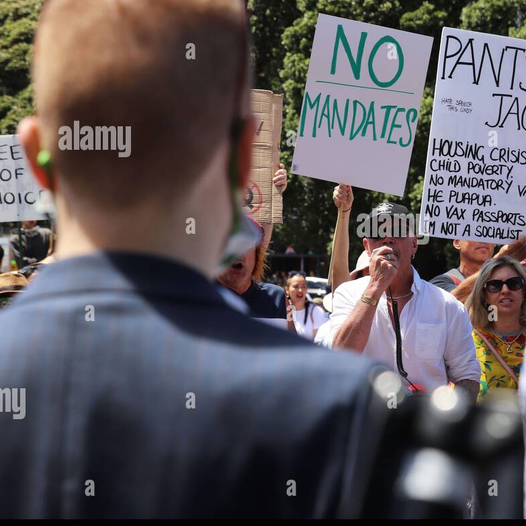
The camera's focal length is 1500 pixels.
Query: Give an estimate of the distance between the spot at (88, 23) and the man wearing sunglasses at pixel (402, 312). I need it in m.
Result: roughly 2.49 m
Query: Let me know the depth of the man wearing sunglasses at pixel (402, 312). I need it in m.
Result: The man wearing sunglasses at pixel (402, 312) sits about 4.88 m away.
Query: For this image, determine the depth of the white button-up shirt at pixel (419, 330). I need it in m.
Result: 4.84 m from the camera.
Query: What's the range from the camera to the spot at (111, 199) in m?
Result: It's about 2.52 m away.
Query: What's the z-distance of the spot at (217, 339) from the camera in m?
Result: Somewhere near 2.48 m.
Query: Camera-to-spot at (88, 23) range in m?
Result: 2.52 m.
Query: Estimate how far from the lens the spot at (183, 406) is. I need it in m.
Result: The spot at (183, 406) sits about 2.46 m away.
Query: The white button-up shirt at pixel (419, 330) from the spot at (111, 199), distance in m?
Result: Approximately 2.41 m.
